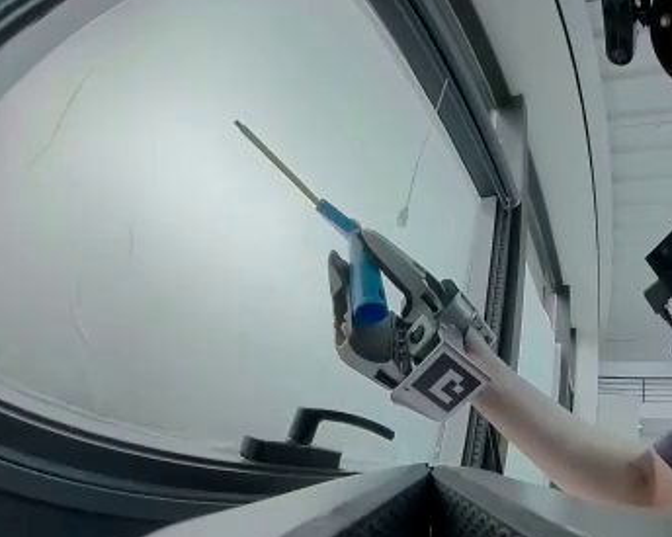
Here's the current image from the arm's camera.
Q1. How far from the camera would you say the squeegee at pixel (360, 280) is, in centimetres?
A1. About 27.3cm.

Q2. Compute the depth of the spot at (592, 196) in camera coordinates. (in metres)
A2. 1.290m, roughly.

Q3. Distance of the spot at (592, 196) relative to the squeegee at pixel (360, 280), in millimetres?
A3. About 1806mm, straight-line.

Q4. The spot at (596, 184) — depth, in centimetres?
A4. That's 127.6cm.

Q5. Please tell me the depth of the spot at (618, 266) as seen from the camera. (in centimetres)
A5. Maybe 179.2cm.

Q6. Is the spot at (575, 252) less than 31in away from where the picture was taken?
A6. no

